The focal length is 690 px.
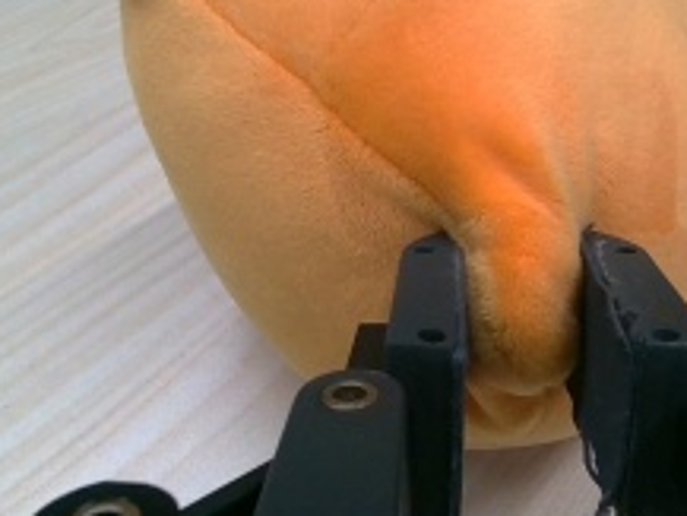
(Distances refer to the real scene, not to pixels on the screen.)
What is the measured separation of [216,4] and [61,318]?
123 mm

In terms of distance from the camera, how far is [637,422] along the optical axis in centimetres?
6.7

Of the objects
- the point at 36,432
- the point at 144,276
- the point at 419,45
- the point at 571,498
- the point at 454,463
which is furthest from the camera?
the point at 144,276

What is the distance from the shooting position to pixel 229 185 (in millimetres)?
106

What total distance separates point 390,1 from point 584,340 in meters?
0.05

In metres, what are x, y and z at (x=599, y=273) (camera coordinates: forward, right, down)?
(0.082, 0.032, 0.002)

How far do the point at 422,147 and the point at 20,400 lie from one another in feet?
0.44

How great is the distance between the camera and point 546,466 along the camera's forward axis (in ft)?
0.51

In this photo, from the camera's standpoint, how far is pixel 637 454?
0.07 m

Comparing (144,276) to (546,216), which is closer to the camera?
(546,216)

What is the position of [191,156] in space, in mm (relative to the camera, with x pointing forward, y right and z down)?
(109, -22, -15)

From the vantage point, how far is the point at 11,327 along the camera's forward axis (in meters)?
0.20

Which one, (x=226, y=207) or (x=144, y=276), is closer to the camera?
(x=226, y=207)

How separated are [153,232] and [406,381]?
161 mm

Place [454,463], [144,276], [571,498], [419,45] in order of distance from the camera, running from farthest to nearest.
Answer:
1. [144,276]
2. [571,498]
3. [419,45]
4. [454,463]

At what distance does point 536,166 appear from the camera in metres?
0.09

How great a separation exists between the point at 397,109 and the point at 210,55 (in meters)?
0.03

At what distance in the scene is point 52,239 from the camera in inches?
8.63

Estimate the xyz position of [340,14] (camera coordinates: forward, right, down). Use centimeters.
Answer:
(9.7, 0.0, -3.4)

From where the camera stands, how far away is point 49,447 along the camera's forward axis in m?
0.17

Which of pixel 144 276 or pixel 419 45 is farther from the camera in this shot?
pixel 144 276

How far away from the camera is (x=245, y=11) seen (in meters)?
0.10
